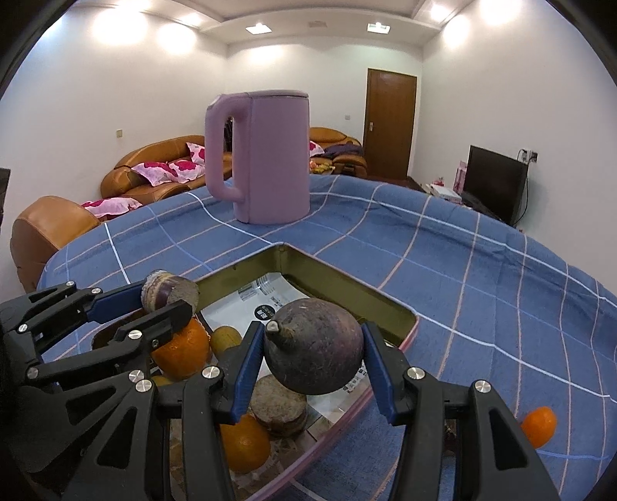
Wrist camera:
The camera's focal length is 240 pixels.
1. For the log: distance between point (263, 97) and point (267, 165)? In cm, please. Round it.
11 centimetres.
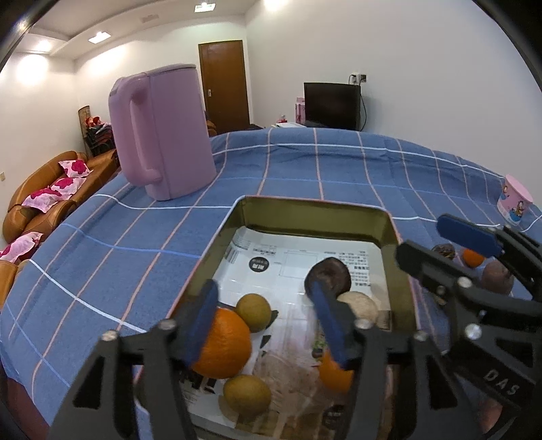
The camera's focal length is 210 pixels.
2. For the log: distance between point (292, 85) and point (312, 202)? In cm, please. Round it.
272 centimetres.
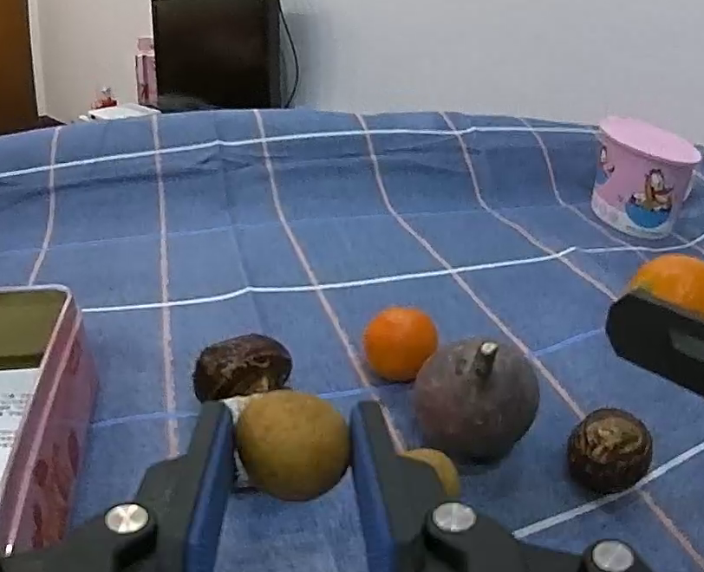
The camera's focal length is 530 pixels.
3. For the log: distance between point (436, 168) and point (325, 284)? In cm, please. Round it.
19 centimetres.
